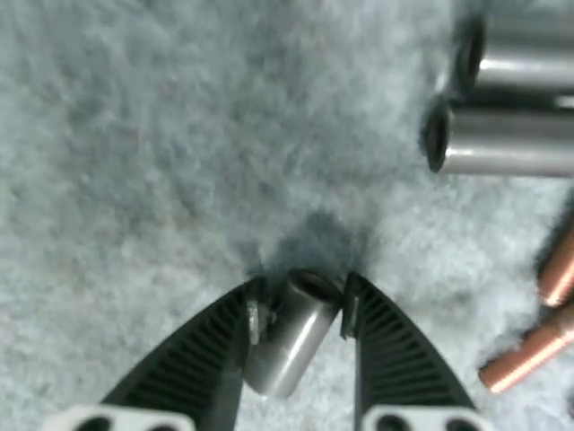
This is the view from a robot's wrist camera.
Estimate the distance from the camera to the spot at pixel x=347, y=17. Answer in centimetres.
9.7
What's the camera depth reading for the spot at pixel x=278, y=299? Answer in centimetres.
11.4
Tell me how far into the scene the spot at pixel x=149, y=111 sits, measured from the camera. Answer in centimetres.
10.5
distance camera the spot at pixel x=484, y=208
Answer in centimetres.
11.0
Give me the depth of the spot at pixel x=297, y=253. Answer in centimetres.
11.5
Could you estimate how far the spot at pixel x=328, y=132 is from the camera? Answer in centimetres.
10.5
